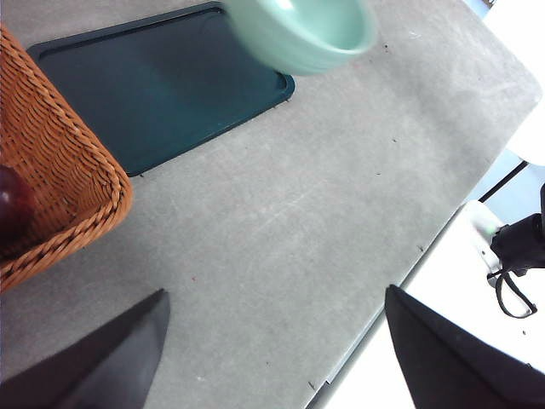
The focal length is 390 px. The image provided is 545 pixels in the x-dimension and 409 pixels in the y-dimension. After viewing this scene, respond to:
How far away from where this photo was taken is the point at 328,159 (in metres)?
0.476

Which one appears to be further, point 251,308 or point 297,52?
point 251,308

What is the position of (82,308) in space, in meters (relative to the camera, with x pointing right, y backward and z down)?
(-0.151, -0.299, 0.080)

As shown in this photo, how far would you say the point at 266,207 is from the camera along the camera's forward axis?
1.340 feet

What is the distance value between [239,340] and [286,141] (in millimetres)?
233

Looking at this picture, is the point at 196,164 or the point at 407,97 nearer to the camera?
the point at 196,164

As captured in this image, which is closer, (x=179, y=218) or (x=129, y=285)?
(x=129, y=285)

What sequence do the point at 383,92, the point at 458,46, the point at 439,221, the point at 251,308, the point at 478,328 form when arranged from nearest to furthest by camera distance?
the point at 251,308 → the point at 478,328 → the point at 439,221 → the point at 383,92 → the point at 458,46

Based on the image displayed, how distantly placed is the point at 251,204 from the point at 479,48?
0.657m

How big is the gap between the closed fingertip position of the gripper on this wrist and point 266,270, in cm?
25.6

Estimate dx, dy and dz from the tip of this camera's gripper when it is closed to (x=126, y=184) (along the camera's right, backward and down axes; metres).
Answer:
(-0.115, -0.167, -0.045)

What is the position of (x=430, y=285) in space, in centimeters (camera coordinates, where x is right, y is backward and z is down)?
(17.7, -45.4, 9.4)

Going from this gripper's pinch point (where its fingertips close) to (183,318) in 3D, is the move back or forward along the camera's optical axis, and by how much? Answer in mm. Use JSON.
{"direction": "forward", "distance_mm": 203}

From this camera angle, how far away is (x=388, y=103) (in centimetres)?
57.8

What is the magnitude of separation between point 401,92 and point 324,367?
17.13 inches

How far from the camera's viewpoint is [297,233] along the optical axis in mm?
409

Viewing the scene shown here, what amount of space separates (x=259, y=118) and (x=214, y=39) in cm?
12.1

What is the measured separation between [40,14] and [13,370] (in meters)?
0.345

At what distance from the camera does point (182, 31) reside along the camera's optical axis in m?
0.467

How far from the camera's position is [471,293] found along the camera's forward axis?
0.474 metres

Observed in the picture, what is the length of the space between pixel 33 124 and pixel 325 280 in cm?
29.6

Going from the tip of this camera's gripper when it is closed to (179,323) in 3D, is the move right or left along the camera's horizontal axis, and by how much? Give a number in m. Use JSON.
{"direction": "left", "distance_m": 0.084}

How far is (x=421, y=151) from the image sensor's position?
559 millimetres

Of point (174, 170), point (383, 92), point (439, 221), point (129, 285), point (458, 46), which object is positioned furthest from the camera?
point (458, 46)

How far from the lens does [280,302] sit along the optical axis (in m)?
0.368

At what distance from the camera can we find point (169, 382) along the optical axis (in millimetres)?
302

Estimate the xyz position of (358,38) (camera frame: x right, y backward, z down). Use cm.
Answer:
(8.1, -40.0, -17.1)
